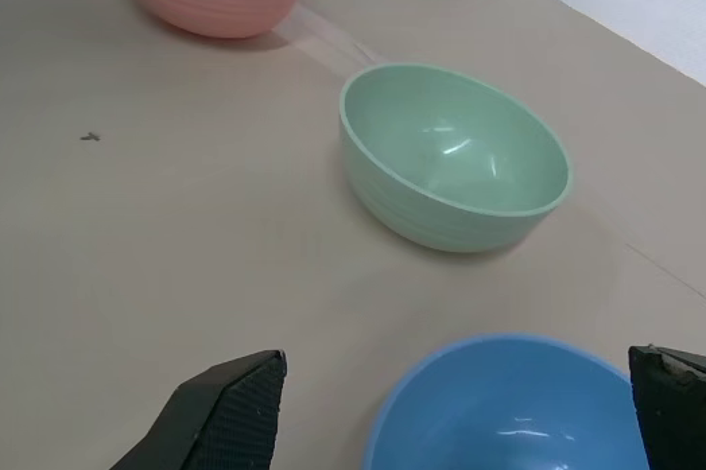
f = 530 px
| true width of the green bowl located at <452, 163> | 0.116 m |
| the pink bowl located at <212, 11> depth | 0.323 m |
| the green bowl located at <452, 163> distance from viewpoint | 0.322 m |
